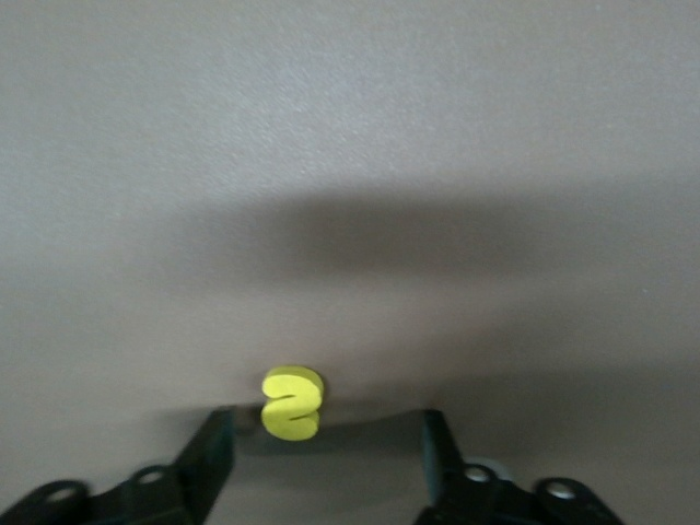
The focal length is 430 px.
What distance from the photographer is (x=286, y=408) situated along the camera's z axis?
0.146 meters

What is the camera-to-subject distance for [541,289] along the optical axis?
141mm

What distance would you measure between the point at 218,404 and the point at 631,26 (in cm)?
18.1

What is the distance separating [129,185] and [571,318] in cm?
15.4

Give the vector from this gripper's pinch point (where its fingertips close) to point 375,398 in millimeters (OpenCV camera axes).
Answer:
(18, -15, -13)

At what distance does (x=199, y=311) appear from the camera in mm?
147

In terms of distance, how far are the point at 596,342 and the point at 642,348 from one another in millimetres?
16

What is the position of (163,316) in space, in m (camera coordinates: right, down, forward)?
(-0.067, 0.017, 0.148)

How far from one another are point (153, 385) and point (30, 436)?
5.5 cm

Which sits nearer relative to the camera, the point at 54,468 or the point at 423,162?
the point at 423,162

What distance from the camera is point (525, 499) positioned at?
0.351 ft

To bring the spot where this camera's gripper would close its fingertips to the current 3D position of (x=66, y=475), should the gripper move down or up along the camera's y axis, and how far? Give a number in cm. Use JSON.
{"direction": "down", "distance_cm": 1.9}

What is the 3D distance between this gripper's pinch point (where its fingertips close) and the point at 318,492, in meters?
0.024

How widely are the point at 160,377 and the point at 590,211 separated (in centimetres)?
15.8

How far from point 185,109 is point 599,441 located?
182mm

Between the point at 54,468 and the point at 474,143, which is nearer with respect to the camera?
the point at 474,143

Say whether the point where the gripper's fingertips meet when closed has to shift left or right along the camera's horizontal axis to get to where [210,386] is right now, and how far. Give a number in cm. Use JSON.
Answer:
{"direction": "left", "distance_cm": 4.1}

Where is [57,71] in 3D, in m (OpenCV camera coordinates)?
(-0.094, -0.062, 0.133)

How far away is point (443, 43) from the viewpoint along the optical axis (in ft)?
0.416

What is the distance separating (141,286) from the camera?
146mm

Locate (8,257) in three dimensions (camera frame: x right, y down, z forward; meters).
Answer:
(-0.121, -0.003, 0.147)

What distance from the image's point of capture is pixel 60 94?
135 millimetres

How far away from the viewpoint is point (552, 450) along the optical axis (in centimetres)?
15.2

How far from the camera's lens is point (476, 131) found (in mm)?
132
